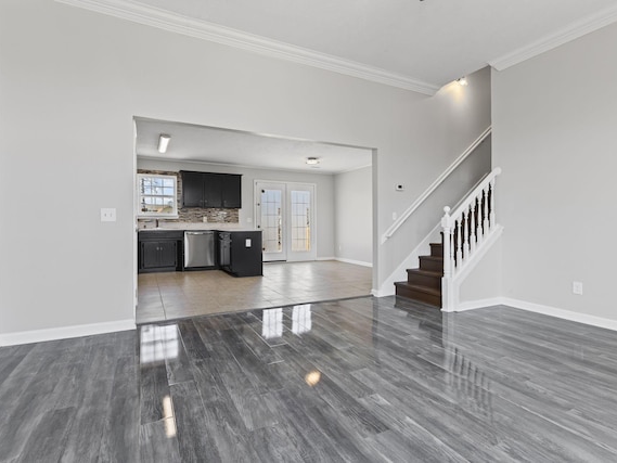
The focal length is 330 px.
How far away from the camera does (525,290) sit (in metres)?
3.99

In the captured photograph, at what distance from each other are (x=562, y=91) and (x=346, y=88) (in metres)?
2.40

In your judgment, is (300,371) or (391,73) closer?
(300,371)

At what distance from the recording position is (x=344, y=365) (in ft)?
7.77

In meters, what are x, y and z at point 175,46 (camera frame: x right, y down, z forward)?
(-1.35, -1.88, 3.36)

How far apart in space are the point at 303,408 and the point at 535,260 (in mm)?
3440

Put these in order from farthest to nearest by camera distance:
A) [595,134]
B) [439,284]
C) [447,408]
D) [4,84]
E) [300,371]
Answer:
[439,284] > [595,134] > [4,84] > [300,371] > [447,408]

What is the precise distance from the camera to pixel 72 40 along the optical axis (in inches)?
117

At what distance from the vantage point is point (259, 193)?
29.6 feet

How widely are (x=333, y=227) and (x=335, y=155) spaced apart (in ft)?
9.84

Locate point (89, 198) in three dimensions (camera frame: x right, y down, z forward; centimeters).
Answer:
(-203, -30, 306)

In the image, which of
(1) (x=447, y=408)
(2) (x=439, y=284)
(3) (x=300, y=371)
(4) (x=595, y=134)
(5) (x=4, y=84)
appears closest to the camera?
(1) (x=447, y=408)

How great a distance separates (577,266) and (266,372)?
134 inches

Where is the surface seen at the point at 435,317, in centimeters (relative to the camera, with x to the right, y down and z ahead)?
(138, 93, 364)

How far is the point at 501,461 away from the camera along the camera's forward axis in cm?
141

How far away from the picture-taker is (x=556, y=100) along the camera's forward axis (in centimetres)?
371

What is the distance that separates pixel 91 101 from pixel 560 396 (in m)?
4.23

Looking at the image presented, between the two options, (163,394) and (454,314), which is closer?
(163,394)

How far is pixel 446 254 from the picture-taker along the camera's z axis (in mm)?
3892

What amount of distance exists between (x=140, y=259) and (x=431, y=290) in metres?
6.09

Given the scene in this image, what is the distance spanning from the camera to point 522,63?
4.04 m

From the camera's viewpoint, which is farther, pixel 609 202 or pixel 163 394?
pixel 609 202

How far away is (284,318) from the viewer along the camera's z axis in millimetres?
3607
